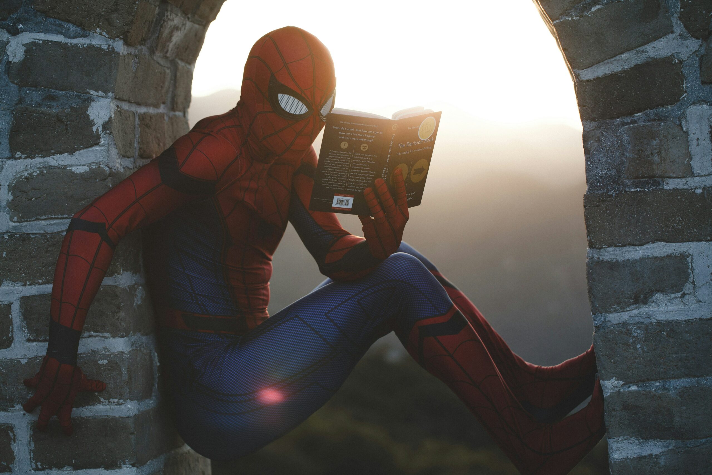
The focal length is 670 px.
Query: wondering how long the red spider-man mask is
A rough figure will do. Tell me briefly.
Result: close to 9 in
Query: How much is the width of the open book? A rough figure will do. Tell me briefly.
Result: Looks like 10 in.
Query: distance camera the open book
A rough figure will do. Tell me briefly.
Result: Around 47 in.
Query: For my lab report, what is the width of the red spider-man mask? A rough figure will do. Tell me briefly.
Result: My estimate is 7 in.
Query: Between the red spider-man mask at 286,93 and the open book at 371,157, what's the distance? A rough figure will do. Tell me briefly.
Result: Approximately 7 in.
